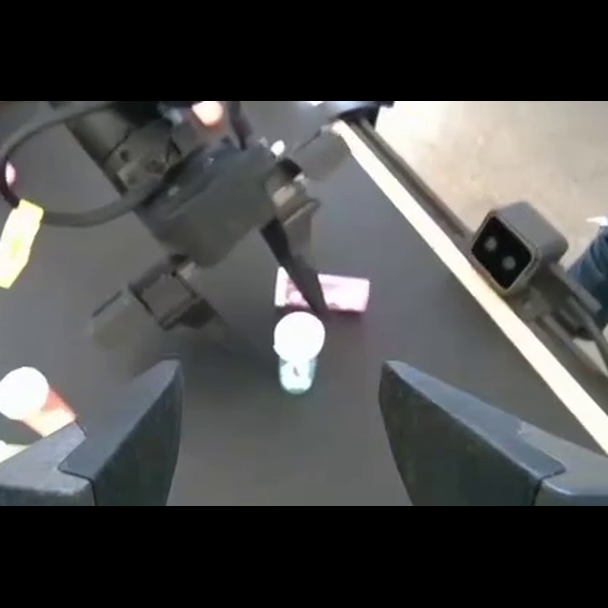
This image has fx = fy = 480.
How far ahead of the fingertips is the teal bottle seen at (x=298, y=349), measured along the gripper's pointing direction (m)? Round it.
0.14
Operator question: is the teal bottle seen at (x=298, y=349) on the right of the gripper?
Yes
